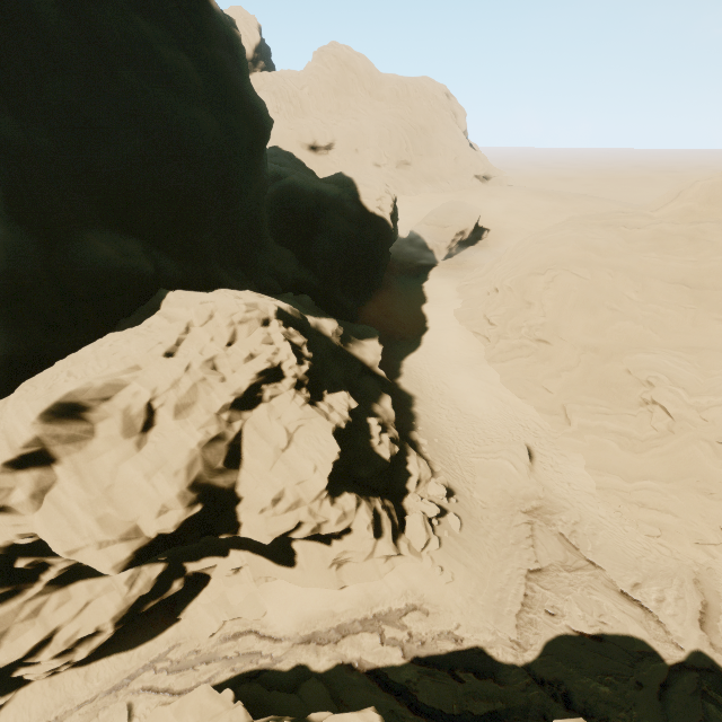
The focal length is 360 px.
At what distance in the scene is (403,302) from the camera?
39906mm

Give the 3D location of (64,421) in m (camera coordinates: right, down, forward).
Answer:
(-8.64, 1.76, 10.53)

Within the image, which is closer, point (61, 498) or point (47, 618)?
point (61, 498)

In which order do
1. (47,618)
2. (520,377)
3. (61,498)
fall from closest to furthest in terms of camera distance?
(61,498), (47,618), (520,377)

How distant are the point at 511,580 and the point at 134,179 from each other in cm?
2984

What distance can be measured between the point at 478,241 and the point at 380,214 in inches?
802

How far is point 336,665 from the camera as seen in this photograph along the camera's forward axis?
14.4 m

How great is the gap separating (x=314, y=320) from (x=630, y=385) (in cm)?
1990

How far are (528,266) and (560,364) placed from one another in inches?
300

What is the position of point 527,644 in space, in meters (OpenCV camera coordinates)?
(6.81, 11.60, 14.77)

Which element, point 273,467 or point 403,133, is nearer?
point 273,467

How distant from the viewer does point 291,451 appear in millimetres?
14305

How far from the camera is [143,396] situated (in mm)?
12258

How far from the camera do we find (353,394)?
72.7 ft

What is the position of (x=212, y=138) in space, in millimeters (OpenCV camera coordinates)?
(-9760, -14658, 23750)

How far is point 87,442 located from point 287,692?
1192 centimetres

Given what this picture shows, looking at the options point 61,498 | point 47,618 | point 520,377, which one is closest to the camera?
point 61,498

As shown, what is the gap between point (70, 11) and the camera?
20.7m

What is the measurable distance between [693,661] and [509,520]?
314 inches

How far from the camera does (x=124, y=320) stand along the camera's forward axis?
62.3ft

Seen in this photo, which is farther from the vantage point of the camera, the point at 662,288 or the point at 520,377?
the point at 520,377

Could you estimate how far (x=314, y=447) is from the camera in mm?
14602

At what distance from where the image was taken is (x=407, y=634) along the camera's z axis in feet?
49.4
